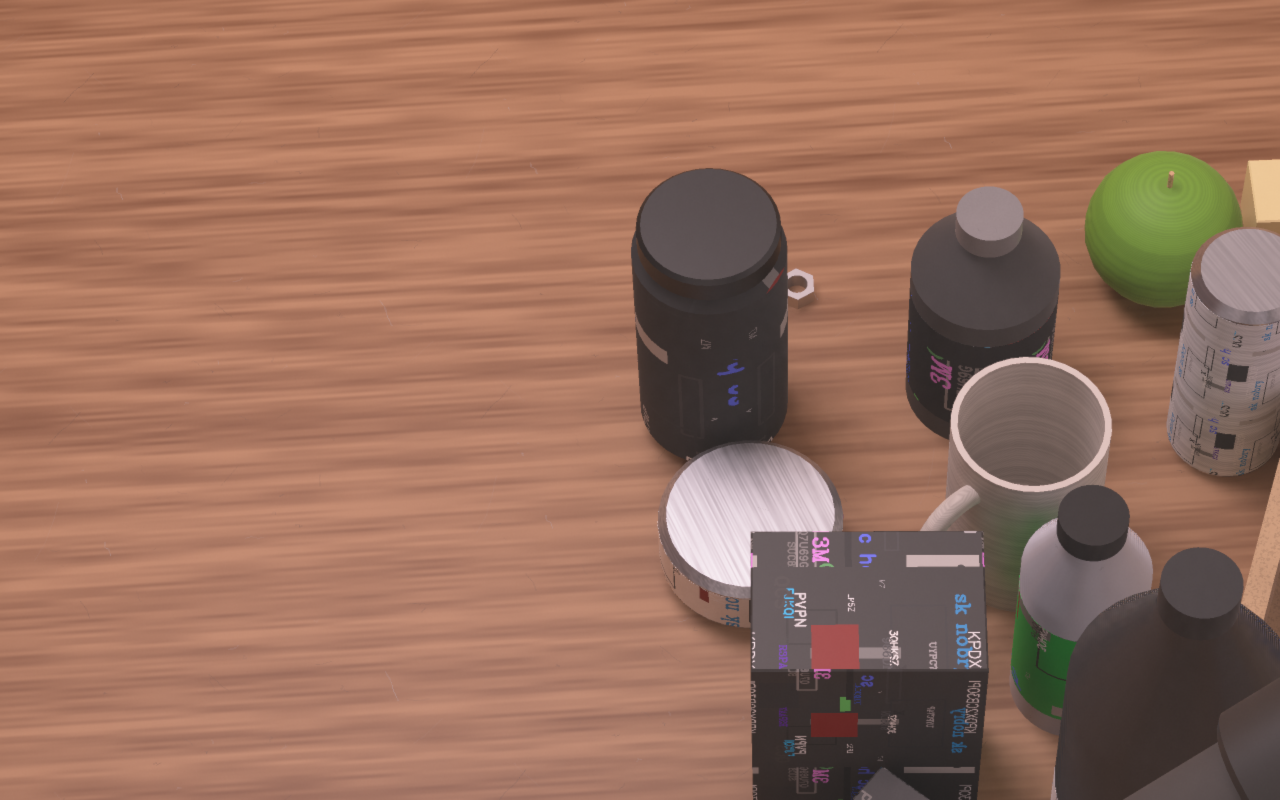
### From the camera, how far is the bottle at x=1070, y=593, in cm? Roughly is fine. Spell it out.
one hundred fifty-six centimetres

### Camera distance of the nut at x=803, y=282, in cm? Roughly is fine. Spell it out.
one hundred seventy-eight centimetres

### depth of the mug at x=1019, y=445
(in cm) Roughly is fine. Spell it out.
one hundred sixty-nine centimetres

